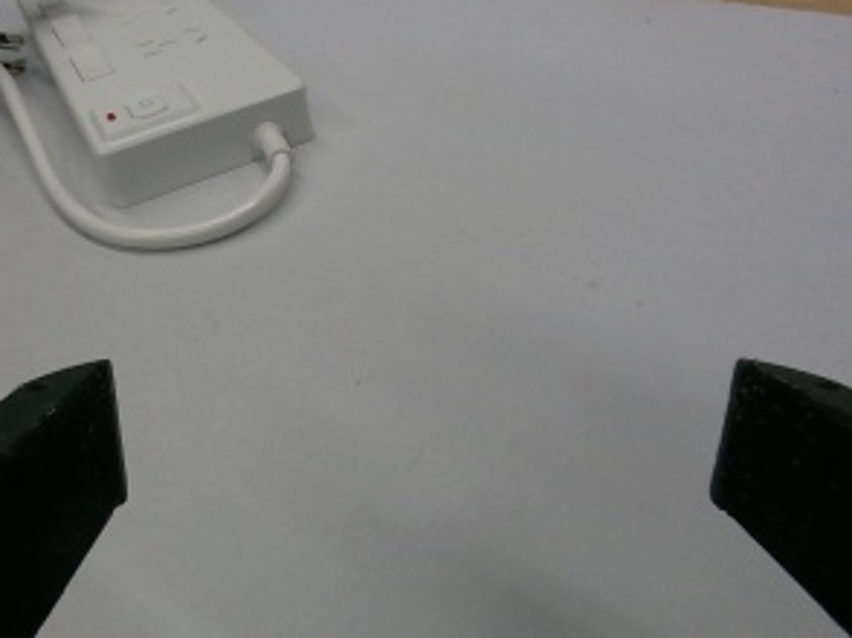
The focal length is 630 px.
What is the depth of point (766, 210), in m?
0.211
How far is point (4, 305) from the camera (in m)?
0.210
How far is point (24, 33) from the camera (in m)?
0.376
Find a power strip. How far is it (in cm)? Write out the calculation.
Location: (172, 85)
Edge pixels: (68, 101), (244, 35)
Size in the image = sqrt((244 - 68)^2 + (101 - 35)^2) = 188 px
True size ≈ 8.2 cm
Depth = focal length * true size / size in the image = 630 * 8.2 / 188 = 27.5 cm
